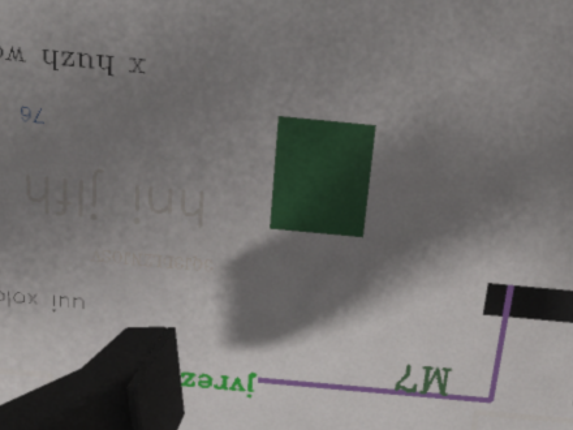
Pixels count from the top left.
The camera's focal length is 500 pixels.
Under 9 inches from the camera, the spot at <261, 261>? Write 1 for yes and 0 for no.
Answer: 1
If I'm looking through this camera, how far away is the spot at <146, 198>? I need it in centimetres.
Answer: 11.9 centimetres.
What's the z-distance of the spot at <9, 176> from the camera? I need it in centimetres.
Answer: 12.1 centimetres.
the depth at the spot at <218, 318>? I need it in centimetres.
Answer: 12.4 centimetres.
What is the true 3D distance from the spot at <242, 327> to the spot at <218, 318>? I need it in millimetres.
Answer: 6 millimetres.
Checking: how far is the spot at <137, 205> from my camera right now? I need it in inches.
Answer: 4.7 inches.
